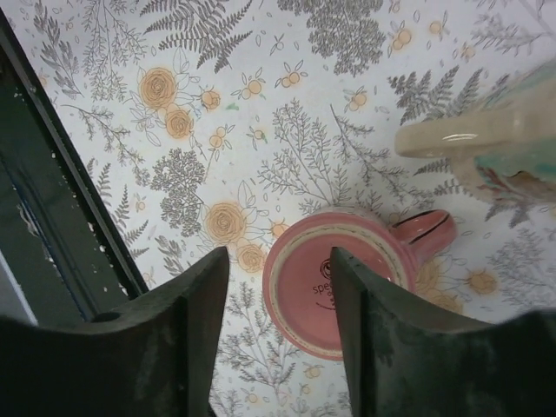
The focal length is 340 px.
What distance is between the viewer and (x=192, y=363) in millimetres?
88

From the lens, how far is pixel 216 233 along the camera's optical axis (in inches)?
12.83

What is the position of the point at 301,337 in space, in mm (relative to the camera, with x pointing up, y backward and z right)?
(-71, -192, 11)

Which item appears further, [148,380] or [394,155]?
[394,155]

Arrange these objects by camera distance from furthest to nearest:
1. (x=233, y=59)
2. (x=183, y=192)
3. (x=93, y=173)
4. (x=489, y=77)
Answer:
(x=93, y=173)
(x=183, y=192)
(x=233, y=59)
(x=489, y=77)

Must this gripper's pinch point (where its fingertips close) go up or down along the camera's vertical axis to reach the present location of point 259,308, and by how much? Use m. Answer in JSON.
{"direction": "down", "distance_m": 0.072}

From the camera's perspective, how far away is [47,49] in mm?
354

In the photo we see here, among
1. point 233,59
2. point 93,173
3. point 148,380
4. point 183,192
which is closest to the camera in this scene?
point 148,380

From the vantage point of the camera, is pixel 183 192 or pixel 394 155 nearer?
pixel 394 155

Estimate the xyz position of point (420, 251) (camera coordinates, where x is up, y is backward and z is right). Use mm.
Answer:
(-23, -202, 82)

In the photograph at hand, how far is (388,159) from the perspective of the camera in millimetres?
287

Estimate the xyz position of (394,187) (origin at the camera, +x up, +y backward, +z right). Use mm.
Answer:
(21, -287, 96)

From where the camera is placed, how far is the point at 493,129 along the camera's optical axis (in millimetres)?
184

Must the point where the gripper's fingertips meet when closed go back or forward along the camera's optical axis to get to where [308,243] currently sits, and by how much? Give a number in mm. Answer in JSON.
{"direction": "forward", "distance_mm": 39}

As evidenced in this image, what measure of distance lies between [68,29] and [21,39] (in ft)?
0.196

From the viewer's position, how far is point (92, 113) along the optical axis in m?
0.347

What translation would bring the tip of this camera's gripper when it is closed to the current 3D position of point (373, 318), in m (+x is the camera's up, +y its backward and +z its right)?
(-0.006, 0.068, 0.024)

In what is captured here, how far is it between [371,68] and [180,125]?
7.16 inches

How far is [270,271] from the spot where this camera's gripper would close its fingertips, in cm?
4.7

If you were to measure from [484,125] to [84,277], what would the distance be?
386 millimetres

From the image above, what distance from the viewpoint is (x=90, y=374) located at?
49mm

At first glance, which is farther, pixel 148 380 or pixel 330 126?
pixel 330 126

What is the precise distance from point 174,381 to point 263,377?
280 millimetres

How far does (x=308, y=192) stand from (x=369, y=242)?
0.428 ft

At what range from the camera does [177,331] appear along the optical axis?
7.7 centimetres

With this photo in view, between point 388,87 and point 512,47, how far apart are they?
0.311 feet

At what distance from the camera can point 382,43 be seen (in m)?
0.281
